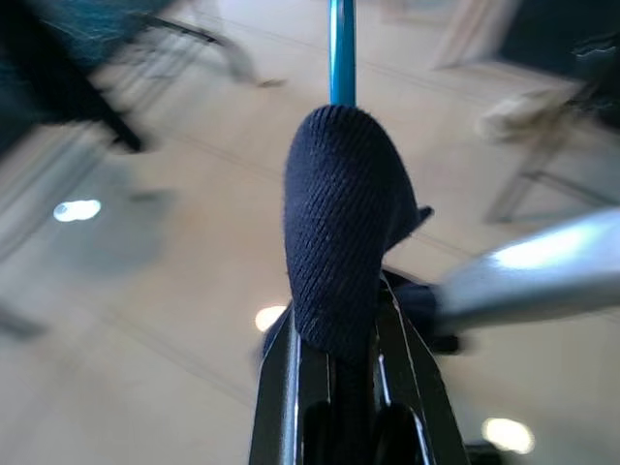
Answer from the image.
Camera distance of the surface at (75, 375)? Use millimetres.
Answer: 890 mm
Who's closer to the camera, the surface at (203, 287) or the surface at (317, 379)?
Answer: the surface at (317, 379)
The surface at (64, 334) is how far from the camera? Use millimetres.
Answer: 924 mm
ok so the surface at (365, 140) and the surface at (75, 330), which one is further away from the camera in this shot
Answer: the surface at (75, 330)
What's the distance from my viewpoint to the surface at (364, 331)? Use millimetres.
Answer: 74 mm
